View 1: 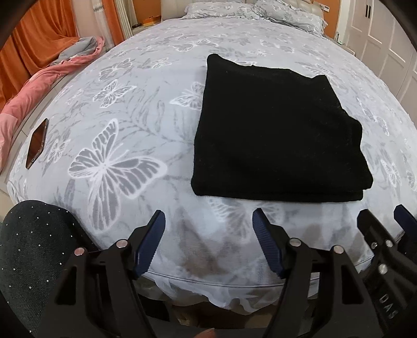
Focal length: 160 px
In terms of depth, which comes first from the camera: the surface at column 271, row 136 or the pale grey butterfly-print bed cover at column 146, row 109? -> That would be the surface at column 271, row 136.
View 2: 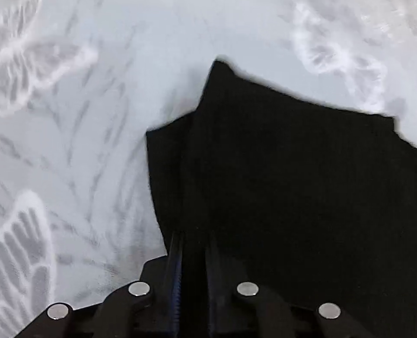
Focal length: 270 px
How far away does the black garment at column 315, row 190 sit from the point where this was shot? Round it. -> Approximately 0.15 meters.
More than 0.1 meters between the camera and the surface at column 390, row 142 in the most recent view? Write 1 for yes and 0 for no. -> 1
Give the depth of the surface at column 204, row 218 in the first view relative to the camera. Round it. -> The camera is 0.14 meters from the surface at column 204, row 218 in the first view.
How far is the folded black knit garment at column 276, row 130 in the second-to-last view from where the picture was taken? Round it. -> Roughly 0.14 meters.
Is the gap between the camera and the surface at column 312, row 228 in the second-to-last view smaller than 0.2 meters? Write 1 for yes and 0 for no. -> 1
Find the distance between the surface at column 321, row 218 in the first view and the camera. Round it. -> I'd say 0.13 meters.
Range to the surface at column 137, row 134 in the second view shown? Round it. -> Somewhere near 0.14 meters.
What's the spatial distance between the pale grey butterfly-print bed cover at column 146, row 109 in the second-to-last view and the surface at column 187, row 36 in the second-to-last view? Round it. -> Just about 0.53 meters.
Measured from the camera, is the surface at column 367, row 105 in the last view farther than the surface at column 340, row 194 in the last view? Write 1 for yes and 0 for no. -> 1
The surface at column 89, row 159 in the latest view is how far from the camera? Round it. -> Around 0.13 meters.
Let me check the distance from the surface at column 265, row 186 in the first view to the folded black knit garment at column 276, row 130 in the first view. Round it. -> Somewhere around 0.06 meters.
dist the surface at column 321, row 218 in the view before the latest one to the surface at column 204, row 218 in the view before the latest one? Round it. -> That's roughly 0.12 meters.
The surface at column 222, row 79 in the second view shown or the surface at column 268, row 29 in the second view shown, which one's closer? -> The closer one is the surface at column 222, row 79 in the second view shown.
